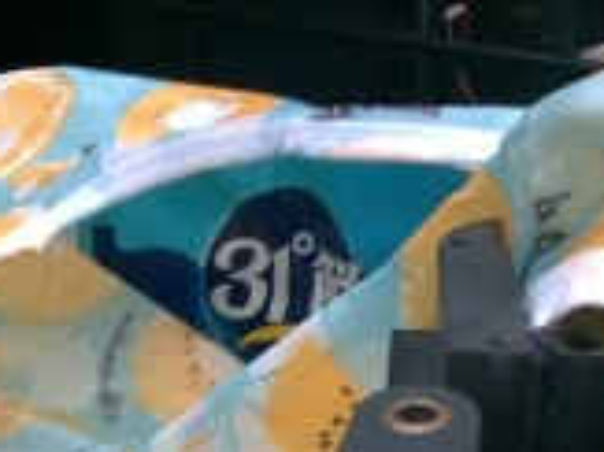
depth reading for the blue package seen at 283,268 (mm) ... 238
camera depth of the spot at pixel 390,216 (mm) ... 199
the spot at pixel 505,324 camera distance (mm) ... 80
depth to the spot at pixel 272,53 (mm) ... 1614
